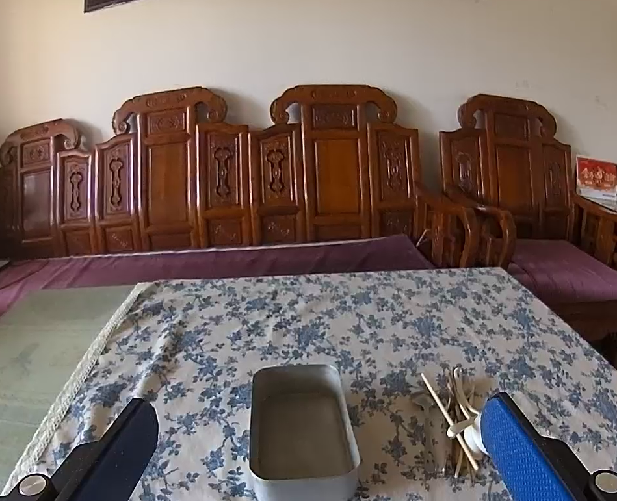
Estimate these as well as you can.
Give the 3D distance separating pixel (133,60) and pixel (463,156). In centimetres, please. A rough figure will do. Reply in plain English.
Pixel (133,60) and pixel (463,156) are 153 centimetres apart.
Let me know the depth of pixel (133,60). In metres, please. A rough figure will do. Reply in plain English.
Seen from the camera, pixel (133,60) lies at a depth of 1.53 metres.
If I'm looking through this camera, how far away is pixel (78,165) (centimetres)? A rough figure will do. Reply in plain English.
The estimated depth of pixel (78,165) from the camera is 160 centimetres.
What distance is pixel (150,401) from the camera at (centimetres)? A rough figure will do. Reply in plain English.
From the viewpoint of this photo, pixel (150,401) is 56 centimetres away.
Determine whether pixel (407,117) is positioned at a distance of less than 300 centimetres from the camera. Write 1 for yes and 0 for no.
1
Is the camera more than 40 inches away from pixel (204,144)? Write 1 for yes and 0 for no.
1
